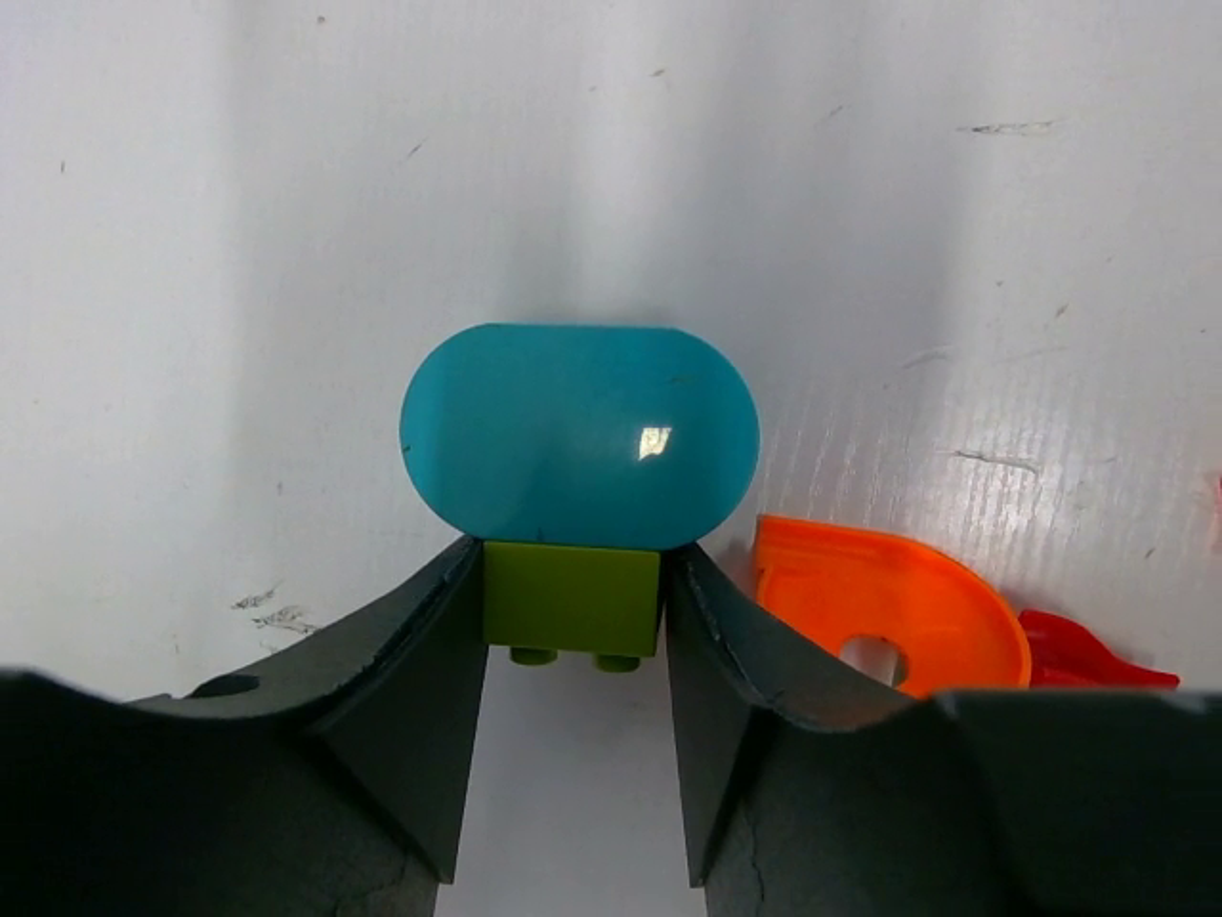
The lime brick is approximately 0.018 m in width.
Measured along its longest side, the lime brick is about 0.030 m.
